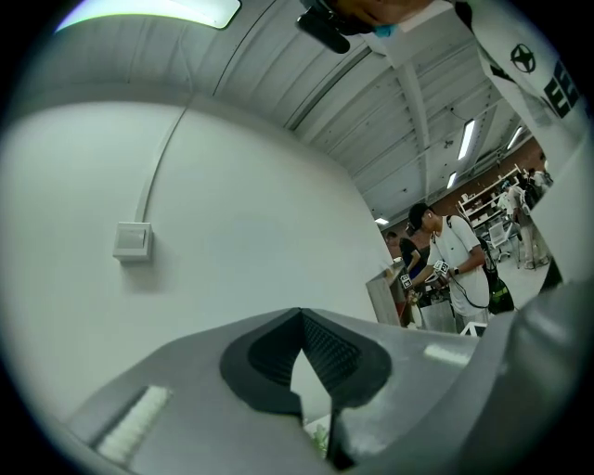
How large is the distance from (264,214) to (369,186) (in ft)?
8.76

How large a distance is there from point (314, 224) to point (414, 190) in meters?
4.40

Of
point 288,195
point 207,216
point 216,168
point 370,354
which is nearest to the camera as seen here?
point 370,354

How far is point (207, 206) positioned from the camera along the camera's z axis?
15.57 inches

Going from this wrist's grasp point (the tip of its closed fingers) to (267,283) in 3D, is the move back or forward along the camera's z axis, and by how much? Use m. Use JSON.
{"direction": "forward", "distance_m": 0.312}

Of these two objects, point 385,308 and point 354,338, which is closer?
point 354,338

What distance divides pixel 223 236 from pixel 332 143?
68.33 inches

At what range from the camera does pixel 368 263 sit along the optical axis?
979mm

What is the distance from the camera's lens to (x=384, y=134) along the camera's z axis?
4.793 feet

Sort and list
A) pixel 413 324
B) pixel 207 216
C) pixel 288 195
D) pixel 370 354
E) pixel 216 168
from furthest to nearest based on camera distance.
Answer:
1. pixel 413 324
2. pixel 288 195
3. pixel 216 168
4. pixel 207 216
5. pixel 370 354

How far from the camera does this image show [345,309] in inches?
23.58

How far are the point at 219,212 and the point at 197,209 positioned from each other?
71mm

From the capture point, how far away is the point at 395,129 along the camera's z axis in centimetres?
139.3

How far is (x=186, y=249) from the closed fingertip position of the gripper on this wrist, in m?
0.36

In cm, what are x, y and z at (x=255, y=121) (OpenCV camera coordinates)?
(-33.1, -90.3, 86.5)

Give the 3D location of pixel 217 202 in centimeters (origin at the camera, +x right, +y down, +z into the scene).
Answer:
(-27.3, -12.3, 42.5)

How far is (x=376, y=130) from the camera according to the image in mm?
1396

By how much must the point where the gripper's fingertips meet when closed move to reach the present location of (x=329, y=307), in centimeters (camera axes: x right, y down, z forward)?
(12.1, 23.0, 43.0)

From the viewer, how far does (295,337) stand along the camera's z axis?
3.68 inches

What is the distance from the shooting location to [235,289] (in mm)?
352

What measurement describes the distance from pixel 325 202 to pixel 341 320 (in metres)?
0.92

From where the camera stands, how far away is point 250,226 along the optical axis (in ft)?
1.54

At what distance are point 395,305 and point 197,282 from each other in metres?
1.15

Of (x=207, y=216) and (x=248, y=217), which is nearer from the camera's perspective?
(x=207, y=216)

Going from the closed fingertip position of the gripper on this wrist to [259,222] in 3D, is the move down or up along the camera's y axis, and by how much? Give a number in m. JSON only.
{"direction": "up", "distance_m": 0.117}

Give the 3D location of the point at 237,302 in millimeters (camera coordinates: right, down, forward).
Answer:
(-165, 171, 339)
